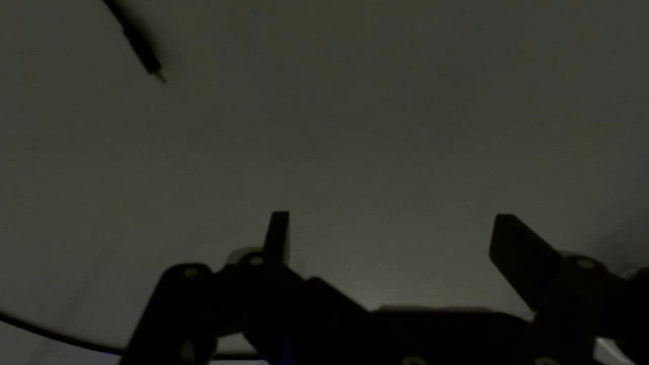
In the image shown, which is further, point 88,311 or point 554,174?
point 88,311

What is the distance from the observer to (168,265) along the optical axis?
0.23 meters

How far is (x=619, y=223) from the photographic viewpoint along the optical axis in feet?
0.70

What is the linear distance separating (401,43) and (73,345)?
0.977ft

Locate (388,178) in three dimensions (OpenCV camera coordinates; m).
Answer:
(0.033, -0.003, 0.197)

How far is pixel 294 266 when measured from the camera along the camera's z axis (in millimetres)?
229

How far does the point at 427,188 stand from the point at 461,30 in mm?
80

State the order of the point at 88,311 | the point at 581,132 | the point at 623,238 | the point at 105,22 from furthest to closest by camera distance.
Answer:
1. the point at 88,311
2. the point at 623,238
3. the point at 581,132
4. the point at 105,22

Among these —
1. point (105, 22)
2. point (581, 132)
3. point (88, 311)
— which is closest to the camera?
point (105, 22)

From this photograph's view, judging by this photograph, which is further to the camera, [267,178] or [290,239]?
[290,239]

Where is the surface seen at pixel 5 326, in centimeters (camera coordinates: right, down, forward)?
(-22.1, 9.8, 25.6)

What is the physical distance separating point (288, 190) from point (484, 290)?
146mm

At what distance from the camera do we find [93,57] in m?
0.16

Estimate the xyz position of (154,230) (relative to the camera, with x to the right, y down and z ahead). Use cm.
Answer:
(-9.9, 2.7, 21.4)

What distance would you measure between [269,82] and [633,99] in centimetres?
17.1

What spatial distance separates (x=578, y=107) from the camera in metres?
0.18

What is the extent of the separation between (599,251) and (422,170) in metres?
0.13

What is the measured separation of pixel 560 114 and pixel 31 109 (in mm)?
252

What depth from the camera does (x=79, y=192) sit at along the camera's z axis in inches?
7.87

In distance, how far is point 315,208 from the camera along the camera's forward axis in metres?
0.21

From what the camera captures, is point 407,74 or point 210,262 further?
point 210,262

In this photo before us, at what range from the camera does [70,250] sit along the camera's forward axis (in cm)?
22.1

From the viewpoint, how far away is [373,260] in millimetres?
228
